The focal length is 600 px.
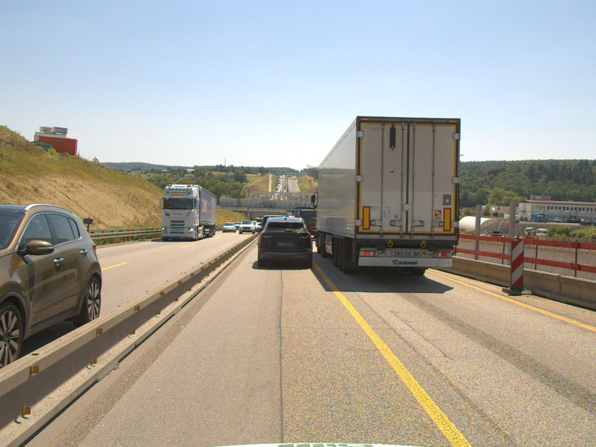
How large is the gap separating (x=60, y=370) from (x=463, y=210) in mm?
11512

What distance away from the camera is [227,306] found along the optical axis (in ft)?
34.3

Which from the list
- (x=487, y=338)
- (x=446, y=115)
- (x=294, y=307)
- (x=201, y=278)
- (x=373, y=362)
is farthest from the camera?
(x=446, y=115)

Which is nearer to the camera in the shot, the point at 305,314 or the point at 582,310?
the point at 305,314

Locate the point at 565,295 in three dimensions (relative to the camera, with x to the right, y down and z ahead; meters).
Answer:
(5.42, 1.40, 12.27)

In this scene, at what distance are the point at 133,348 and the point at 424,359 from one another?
3.26m

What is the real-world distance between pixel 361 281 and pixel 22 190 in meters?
33.4

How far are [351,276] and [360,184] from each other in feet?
10.3

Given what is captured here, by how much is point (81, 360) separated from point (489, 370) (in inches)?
159

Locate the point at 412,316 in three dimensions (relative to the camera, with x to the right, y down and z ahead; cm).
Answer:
(188, 146, 996)

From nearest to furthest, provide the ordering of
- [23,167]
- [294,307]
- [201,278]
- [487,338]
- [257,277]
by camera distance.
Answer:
[487,338] → [294,307] → [201,278] → [257,277] → [23,167]

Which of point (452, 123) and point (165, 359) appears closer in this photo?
point (165, 359)

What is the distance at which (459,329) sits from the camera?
859 centimetres

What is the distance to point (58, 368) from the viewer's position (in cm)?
467

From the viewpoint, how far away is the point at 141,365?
6.32m

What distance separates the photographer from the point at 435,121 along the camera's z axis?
1466 cm

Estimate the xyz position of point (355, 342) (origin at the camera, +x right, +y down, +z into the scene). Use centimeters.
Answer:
(71, 141, 751)

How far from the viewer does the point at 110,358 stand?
5984 mm

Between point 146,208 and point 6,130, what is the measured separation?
1967 cm

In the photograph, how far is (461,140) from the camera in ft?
48.3

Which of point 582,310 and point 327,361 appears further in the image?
point 582,310

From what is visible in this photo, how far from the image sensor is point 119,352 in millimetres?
6239

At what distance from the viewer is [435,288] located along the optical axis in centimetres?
1407
